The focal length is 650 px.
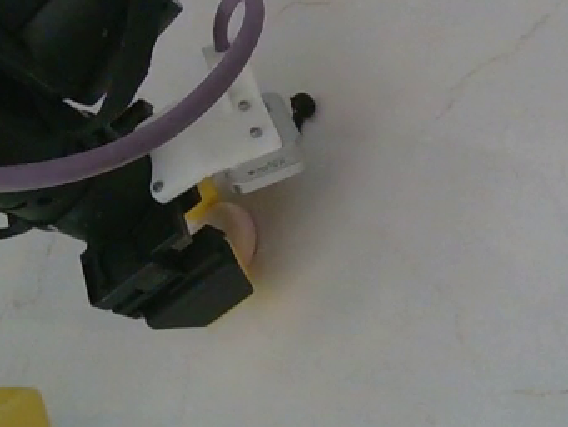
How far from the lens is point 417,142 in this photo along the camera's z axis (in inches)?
13.90

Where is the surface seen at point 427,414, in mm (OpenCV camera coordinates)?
(71, 99, 320)

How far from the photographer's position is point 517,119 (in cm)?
31.5

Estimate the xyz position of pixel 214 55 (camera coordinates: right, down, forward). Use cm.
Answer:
(-3.4, -7.8, 32.7)

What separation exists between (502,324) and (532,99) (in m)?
0.112

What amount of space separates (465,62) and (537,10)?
4.5 centimetres

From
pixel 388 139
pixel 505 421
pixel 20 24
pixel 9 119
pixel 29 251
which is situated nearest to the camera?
pixel 20 24

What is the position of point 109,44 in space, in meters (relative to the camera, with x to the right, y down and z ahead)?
(-0.070, -0.068, 0.270)

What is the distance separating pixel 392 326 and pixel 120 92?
0.584 ft

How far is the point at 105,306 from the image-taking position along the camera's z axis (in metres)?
0.338

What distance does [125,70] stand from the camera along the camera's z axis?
27.2cm

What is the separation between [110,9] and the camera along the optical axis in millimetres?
261

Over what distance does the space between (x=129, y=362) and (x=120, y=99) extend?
256mm

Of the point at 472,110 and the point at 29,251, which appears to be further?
the point at 29,251

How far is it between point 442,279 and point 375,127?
0.099 meters

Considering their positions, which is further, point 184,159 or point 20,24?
point 184,159

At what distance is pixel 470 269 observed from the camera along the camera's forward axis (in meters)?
0.318

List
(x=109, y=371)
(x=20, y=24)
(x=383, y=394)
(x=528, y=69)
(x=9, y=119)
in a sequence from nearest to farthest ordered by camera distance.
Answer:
(x=20, y=24)
(x=9, y=119)
(x=528, y=69)
(x=383, y=394)
(x=109, y=371)

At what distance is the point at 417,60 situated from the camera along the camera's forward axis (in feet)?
1.193

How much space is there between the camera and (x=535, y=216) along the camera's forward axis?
0.986 ft

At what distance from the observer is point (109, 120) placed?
0.953 feet

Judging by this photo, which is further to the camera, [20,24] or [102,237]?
[102,237]
